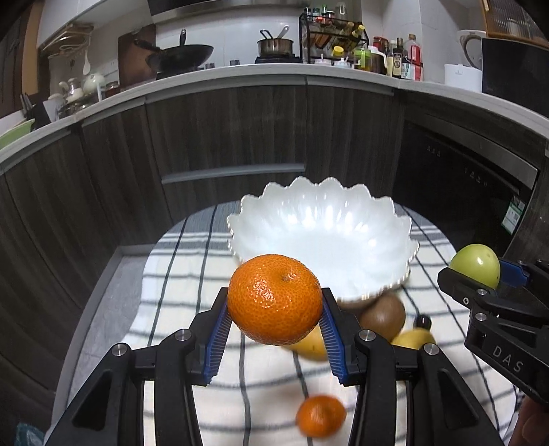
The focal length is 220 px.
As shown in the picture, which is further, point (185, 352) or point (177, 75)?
point (177, 75)

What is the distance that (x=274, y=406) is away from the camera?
0.549 ft

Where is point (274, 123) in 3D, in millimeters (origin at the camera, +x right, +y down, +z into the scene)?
(1, -356, 748)

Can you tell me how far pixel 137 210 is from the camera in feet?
2.899

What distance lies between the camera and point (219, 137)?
0.757 m

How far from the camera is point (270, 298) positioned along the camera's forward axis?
0.089 metres

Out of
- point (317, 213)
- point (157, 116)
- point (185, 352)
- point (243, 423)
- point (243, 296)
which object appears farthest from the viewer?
point (157, 116)

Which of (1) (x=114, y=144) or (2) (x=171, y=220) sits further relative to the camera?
(2) (x=171, y=220)

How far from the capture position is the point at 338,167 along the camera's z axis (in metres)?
0.857

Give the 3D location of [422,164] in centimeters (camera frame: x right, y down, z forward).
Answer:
(52.4, -21.6, 65.5)

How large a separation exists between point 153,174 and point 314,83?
70.4 centimetres

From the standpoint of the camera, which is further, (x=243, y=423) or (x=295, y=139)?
(x=295, y=139)

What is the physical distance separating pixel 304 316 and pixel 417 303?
26.8 centimetres

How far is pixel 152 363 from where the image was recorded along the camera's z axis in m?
0.060

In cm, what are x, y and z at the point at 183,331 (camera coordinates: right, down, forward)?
(-3.4, 4.0, 7.2)

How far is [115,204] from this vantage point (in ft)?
2.781

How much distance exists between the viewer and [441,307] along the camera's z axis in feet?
0.802

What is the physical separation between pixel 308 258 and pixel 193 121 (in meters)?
0.655

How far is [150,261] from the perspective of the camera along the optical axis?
0.348 m

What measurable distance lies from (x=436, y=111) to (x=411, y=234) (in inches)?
18.76

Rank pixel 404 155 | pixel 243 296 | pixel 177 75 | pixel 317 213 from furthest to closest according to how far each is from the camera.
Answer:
pixel 404 155, pixel 177 75, pixel 317 213, pixel 243 296

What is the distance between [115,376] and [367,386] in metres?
0.078

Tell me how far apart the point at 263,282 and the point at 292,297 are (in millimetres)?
14
